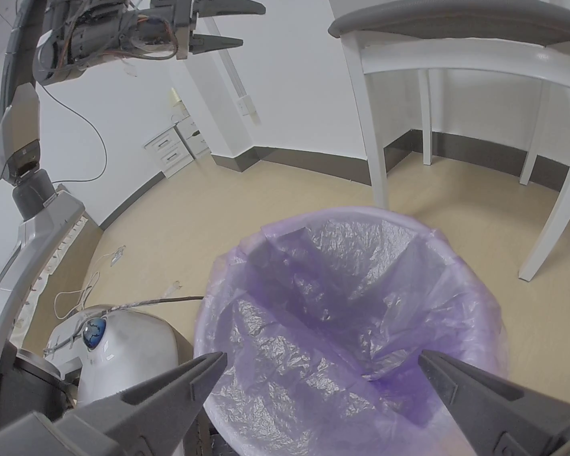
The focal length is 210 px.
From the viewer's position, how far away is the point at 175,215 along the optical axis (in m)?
1.182

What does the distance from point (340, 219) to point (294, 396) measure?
6.42 inches

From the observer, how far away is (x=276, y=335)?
14.3 centimetres

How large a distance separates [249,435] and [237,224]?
719 millimetres

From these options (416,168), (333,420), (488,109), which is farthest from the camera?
(416,168)

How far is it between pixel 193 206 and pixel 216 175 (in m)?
0.350

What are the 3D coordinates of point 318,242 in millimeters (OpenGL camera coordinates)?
(35, -15, -215)

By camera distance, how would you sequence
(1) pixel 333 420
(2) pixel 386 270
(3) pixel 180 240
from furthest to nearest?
(3) pixel 180 240
(2) pixel 386 270
(1) pixel 333 420

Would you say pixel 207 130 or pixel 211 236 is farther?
pixel 207 130

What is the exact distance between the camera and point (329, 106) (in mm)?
568

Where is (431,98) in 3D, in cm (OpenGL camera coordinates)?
(45.4, 44.1, -51.9)

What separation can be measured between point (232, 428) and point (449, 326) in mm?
165

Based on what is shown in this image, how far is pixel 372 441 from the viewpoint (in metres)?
0.070

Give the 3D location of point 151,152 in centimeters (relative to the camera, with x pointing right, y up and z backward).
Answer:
(-144.5, 82.8, -204.6)

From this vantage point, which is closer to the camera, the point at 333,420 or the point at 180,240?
the point at 333,420

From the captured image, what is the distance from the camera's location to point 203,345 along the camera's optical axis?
0.143m

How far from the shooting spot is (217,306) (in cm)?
16.6

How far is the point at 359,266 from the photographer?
0.646 ft

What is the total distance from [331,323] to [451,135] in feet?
2.369

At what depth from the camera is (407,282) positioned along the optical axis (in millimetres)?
161

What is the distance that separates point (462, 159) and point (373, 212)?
0.657 meters

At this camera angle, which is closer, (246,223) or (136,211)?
(246,223)

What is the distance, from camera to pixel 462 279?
11.1cm
